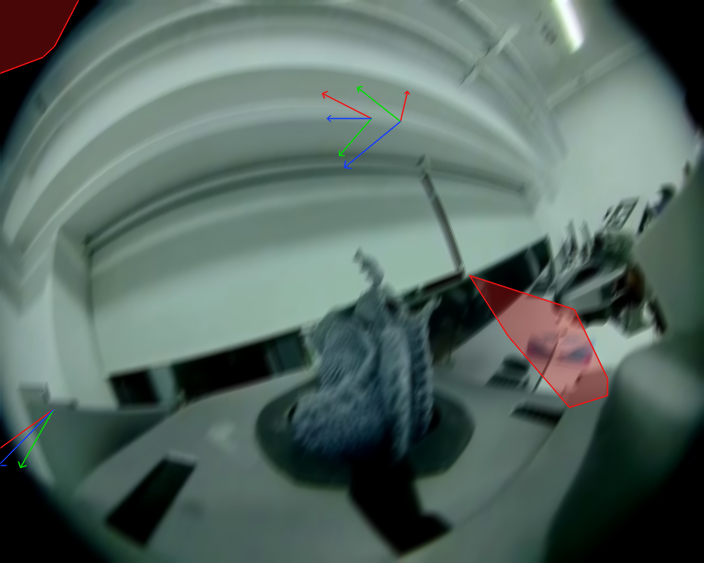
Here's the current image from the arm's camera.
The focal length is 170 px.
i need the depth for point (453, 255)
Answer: approximately 731 mm
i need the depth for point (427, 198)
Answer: approximately 730 mm
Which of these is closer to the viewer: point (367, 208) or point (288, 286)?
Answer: point (288, 286)
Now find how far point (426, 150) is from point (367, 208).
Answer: approximately 452 mm
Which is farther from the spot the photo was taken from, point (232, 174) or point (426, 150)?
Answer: point (426, 150)
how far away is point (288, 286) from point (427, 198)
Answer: approximately 742 mm
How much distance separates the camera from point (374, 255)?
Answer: approximately 598 mm
